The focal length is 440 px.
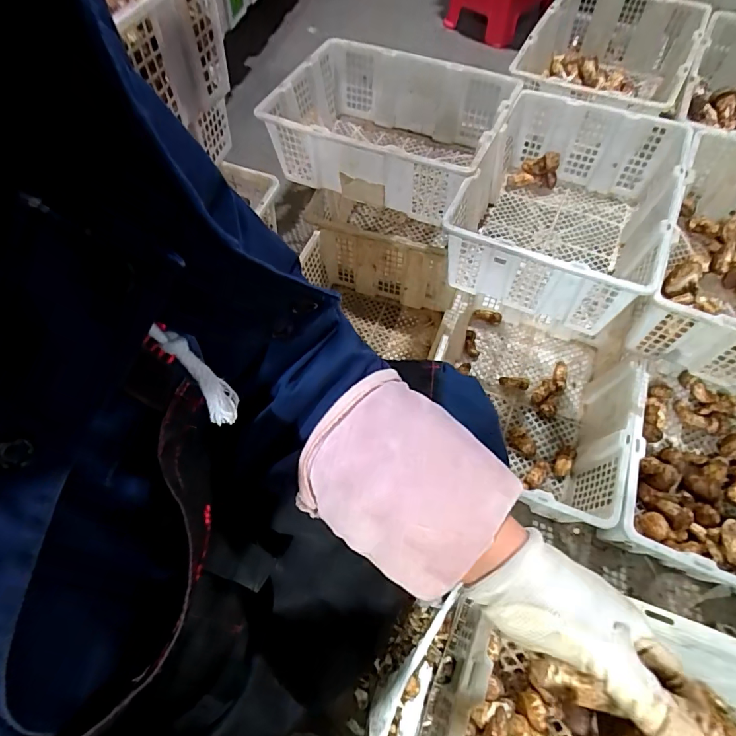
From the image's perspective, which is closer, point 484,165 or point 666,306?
point 666,306

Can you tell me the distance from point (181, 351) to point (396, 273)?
89.6cm

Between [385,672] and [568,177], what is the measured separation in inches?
42.70

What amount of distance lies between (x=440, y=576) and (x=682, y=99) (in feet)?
3.740

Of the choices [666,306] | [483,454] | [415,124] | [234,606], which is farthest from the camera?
[415,124]

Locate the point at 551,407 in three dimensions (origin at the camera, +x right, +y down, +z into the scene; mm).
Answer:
(384, 84, 916)

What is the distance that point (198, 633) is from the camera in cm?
32.5

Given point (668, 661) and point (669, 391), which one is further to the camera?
point (669, 391)

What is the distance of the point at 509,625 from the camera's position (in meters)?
0.284

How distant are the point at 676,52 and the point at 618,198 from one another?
501 millimetres

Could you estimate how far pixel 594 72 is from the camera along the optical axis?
115.4cm

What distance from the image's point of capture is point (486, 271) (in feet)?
2.687

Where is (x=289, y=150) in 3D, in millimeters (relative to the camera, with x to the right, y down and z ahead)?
(-176, -489, 982)

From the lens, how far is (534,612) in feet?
0.884

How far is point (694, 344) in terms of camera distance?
2.358 ft

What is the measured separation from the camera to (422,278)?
1006 millimetres

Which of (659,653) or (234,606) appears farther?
(234,606)

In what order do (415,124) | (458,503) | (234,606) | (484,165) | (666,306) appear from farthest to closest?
1. (415,124)
2. (484,165)
3. (666,306)
4. (234,606)
5. (458,503)

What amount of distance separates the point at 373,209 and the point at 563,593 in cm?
110.3

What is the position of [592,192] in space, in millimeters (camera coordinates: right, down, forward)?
(518, -405, 1010)

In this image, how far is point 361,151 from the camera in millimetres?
870

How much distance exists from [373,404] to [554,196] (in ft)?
2.996

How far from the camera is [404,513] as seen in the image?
0.913 feet
